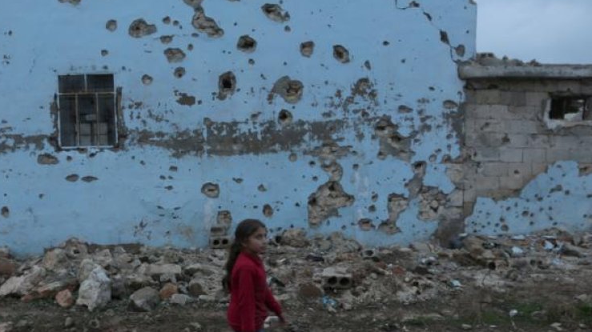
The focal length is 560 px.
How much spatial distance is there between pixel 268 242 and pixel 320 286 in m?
1.44

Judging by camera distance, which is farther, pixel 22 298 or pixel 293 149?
pixel 293 149

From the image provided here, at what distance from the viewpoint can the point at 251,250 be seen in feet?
11.2

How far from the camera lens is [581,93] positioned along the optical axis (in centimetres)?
780

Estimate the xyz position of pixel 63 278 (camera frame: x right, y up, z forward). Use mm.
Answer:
(-2565, -1238, 6080)

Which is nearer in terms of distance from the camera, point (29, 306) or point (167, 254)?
point (29, 306)

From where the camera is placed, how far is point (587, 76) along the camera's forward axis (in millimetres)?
7645

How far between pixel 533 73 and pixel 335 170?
9.33 ft

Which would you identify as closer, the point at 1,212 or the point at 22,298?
the point at 22,298

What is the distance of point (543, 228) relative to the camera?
307 inches

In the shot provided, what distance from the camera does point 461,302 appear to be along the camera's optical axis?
19.1 feet

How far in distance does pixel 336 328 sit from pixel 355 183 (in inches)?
102

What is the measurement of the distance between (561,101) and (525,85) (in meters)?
0.79

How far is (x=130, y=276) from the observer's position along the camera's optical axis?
20.0ft

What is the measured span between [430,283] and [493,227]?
6.48 feet

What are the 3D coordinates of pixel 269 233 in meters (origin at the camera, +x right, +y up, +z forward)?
(-0.35, -0.88, 7.32)

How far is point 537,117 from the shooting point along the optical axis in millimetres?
7733

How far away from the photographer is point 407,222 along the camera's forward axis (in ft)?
24.8

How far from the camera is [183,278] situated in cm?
618

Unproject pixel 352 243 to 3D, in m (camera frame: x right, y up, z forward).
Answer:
(0.73, -1.02, 7.37)

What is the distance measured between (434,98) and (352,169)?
1.41m
